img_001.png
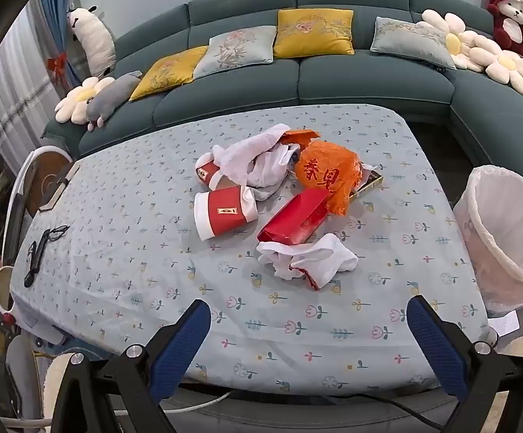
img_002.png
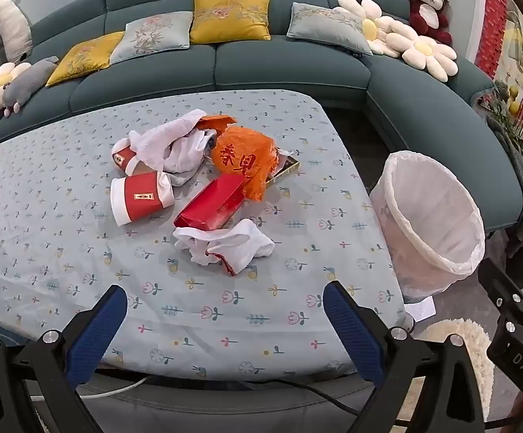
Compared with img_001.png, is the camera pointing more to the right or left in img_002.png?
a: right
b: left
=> a
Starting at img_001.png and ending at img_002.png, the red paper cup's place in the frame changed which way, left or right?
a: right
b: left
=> b
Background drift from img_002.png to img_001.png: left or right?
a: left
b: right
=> b
